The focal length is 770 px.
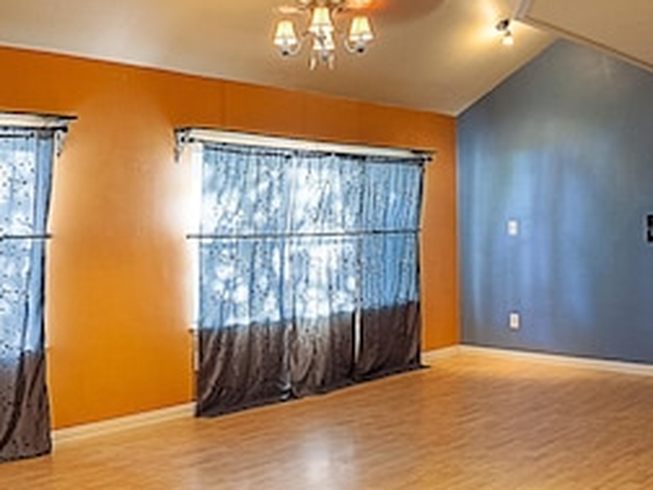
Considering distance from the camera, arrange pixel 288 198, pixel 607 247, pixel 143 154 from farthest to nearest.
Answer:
pixel 607 247, pixel 288 198, pixel 143 154

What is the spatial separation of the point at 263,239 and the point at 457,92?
8.97 ft

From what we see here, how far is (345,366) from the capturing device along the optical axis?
6706 mm

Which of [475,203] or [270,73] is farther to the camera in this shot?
[475,203]

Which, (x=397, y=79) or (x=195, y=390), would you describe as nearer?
(x=195, y=390)

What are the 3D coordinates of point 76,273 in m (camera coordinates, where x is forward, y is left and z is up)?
(4.81, 1.60, -0.18)

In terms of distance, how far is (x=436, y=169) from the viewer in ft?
25.9

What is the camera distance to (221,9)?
188 inches

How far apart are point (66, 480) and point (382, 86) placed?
13.8ft

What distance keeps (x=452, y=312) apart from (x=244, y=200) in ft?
10.4

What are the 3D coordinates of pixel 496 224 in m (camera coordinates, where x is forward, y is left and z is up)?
(7.96, -1.68, 0.21)

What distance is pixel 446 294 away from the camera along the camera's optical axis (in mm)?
8034

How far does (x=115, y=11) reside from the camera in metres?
4.46

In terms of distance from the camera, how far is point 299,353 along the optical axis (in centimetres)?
624

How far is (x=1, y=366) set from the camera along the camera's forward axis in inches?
173

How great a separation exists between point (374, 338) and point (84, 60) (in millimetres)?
3546

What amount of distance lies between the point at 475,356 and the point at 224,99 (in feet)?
12.6

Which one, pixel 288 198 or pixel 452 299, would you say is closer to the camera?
pixel 288 198

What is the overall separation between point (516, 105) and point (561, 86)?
0.44 meters

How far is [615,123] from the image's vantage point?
722 cm

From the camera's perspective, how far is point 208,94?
5612 mm

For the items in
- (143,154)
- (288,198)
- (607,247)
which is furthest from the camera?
(607,247)

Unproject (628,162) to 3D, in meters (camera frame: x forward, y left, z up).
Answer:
(7.16, -2.67, 0.75)
